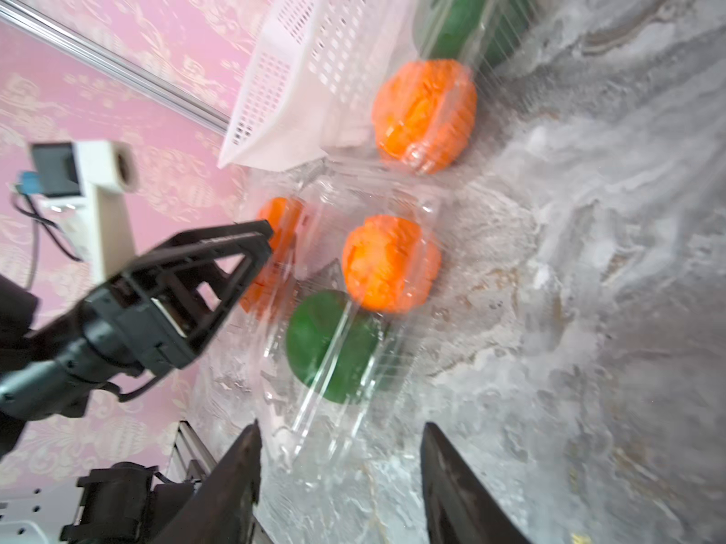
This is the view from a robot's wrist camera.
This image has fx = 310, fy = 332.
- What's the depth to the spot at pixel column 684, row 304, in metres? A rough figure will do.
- 0.12 m
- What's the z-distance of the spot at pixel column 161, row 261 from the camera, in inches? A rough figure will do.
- 7 in
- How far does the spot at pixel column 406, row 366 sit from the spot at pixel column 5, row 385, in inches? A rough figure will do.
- 10 in
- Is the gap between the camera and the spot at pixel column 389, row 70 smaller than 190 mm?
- no
